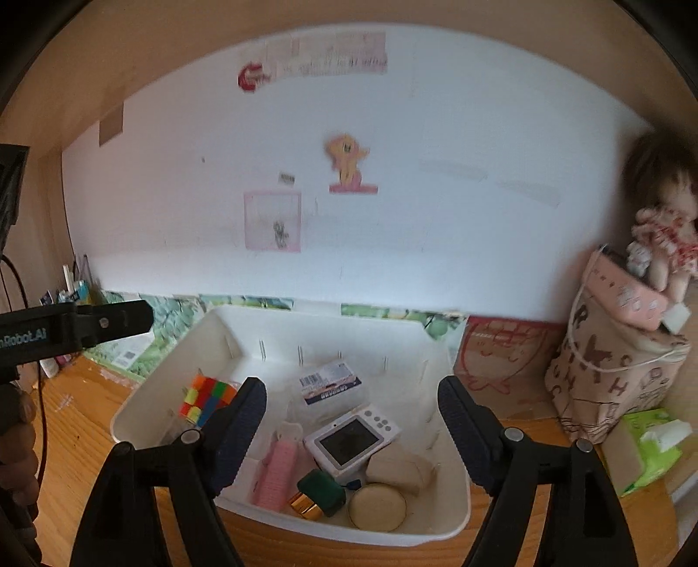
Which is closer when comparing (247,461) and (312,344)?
(247,461)

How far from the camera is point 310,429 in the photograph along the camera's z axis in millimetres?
262

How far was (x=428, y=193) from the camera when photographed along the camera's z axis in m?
0.25

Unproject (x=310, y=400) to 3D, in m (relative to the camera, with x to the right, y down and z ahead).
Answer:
(-0.047, 0.101, 0.281)

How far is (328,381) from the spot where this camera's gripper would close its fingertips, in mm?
186

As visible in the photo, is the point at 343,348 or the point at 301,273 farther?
the point at 343,348

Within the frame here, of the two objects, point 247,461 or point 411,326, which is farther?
point 411,326

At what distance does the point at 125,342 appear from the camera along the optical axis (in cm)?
39.4

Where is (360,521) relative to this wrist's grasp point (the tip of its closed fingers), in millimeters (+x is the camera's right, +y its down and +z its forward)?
(5, 147, 50)

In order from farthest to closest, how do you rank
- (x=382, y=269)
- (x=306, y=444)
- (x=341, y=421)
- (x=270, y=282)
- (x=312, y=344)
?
1. (x=312, y=344)
2. (x=270, y=282)
3. (x=382, y=269)
4. (x=341, y=421)
5. (x=306, y=444)

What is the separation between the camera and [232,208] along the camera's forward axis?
0.28 m

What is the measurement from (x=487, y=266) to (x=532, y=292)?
3.07 inches

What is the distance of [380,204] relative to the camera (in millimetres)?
265

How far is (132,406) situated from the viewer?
19.2 cm

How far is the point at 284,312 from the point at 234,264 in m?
0.09

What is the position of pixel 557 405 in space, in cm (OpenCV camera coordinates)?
(28.5, 13.6, 27.9)

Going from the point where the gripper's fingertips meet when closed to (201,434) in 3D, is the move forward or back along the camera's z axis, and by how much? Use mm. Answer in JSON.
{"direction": "back", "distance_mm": 60}

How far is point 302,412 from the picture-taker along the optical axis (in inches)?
10.71

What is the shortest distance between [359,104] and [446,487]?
1.169ft

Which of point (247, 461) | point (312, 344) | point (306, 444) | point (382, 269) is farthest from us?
point (312, 344)

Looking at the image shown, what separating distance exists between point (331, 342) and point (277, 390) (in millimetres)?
97

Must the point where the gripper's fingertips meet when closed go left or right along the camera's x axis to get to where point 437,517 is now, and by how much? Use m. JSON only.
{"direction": "right", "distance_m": 0.069}

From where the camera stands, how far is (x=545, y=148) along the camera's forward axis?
20.0cm

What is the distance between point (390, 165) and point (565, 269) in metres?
0.25

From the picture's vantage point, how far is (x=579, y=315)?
253 mm

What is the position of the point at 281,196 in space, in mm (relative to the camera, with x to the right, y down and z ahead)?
(-80, -124, 272)

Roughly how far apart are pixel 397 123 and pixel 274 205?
160 mm
